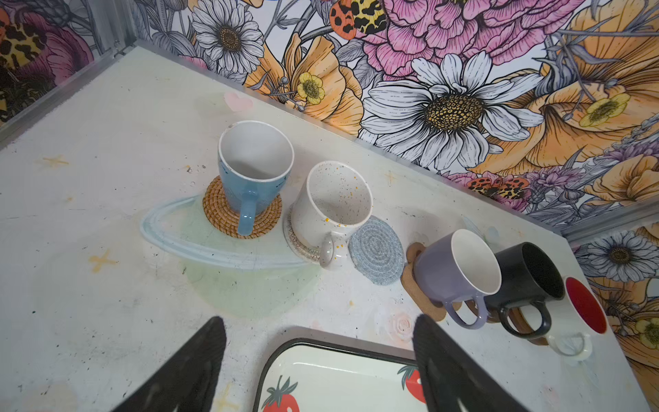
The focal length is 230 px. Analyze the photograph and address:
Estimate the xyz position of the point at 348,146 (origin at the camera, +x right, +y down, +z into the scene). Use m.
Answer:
(0.058, -0.103, 0.492)

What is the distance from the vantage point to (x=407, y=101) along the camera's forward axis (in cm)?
46.3

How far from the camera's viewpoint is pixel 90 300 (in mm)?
228

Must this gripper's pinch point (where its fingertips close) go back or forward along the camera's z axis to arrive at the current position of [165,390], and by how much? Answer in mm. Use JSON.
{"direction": "back", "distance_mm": 34}

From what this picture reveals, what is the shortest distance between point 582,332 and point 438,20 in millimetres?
503

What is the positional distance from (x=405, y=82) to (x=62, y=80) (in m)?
0.58

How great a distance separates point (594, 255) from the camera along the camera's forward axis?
64.3 centimetres

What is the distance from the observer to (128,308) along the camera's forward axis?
0.24 meters

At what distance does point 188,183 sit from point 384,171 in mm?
366

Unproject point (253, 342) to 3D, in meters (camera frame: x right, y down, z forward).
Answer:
(-0.076, 0.151, 0.260)

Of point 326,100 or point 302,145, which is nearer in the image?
point 302,145

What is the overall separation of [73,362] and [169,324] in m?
0.07

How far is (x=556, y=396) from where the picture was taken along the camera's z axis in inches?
14.92

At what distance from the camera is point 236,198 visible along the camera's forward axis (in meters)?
0.27

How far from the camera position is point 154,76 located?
394 millimetres

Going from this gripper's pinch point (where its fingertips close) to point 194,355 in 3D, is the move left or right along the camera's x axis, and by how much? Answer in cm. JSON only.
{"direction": "left", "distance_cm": 3.8}

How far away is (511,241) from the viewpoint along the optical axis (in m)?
0.55

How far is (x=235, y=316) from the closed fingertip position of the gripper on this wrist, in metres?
0.21

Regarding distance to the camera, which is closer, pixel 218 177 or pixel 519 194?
pixel 218 177

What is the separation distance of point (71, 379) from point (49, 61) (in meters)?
0.41

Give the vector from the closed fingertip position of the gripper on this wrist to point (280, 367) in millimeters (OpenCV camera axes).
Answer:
(-43, 121, 158)

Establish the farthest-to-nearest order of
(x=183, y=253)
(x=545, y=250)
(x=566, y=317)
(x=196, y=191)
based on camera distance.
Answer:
1. (x=545, y=250)
2. (x=566, y=317)
3. (x=196, y=191)
4. (x=183, y=253)

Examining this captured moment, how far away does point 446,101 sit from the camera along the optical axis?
45.2 cm

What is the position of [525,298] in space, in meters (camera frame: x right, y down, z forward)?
(0.307, 0.140, 0.347)

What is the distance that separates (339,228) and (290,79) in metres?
0.34

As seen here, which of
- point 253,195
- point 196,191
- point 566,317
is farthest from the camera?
point 566,317

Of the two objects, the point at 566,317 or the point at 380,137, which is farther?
the point at 380,137
